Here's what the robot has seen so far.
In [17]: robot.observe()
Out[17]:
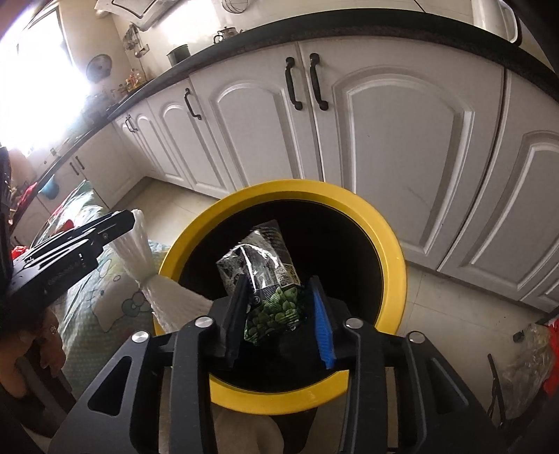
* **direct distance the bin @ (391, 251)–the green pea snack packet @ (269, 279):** 12.6 centimeters
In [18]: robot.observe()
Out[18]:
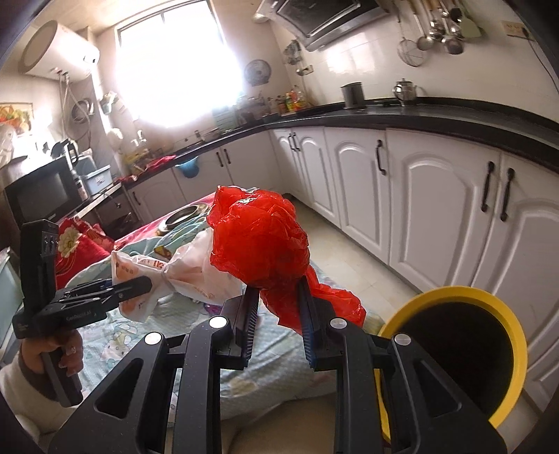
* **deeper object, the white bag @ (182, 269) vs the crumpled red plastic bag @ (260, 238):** The white bag
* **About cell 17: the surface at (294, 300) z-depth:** 11.7 centimeters
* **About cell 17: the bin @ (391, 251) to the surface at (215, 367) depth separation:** 11.5 centimeters
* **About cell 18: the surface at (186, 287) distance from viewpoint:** 18.4 centimeters
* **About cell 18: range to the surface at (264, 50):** 170.8 centimeters
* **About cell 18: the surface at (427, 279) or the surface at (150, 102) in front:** The surface at (427, 279)
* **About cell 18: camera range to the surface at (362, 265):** 107.2 centimeters
